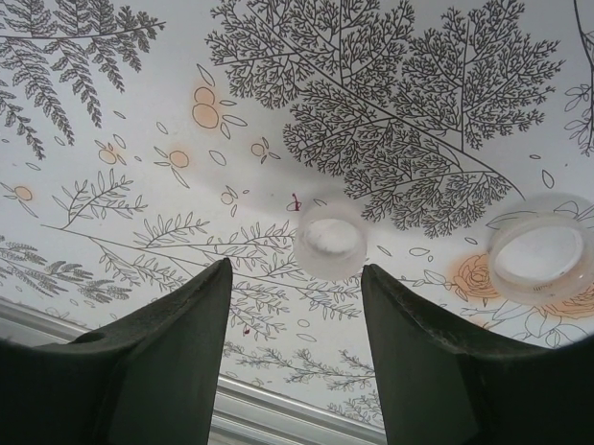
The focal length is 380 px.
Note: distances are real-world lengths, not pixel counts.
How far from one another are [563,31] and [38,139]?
0.683ft

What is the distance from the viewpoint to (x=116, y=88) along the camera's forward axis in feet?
0.494

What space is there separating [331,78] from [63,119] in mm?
116

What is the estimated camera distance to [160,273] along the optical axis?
0.662 feet

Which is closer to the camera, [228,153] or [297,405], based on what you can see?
[228,153]

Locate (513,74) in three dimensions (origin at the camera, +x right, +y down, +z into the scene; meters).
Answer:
(0.073, -0.050, 0.126)

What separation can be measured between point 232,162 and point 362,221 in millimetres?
61

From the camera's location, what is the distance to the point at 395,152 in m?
0.146

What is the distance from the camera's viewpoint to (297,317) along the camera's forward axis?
0.668 ft

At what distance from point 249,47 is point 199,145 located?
0.148 ft

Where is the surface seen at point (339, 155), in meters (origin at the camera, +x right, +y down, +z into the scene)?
(0.017, -0.027, 0.151)

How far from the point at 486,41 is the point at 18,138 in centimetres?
19.5

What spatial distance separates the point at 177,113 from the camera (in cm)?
15.2

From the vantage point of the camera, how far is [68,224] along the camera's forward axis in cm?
19.3

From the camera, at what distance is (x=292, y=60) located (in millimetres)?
135

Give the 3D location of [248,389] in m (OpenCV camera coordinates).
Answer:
(-0.032, 0.110, 0.247)

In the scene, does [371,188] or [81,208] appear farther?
[81,208]

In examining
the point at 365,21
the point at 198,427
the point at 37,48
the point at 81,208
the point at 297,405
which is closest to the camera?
the point at 198,427

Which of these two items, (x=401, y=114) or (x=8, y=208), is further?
(x=8, y=208)

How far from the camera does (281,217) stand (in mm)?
171

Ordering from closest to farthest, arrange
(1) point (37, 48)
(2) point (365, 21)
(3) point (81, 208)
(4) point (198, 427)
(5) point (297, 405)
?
(4) point (198, 427) → (2) point (365, 21) → (1) point (37, 48) → (3) point (81, 208) → (5) point (297, 405)

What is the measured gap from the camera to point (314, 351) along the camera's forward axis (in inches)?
8.50
